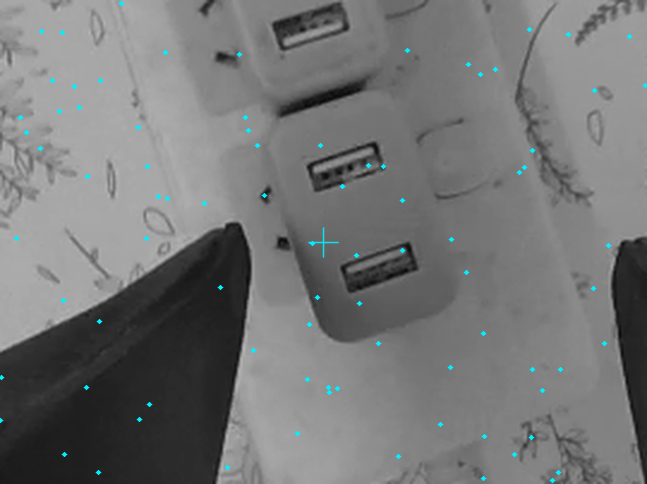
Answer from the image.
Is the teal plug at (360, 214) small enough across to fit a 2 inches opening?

yes

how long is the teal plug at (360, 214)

1.6 inches

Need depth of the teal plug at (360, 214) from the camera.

6.3 inches

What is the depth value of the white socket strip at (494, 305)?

8.2 inches

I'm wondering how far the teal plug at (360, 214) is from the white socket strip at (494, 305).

2.4 inches

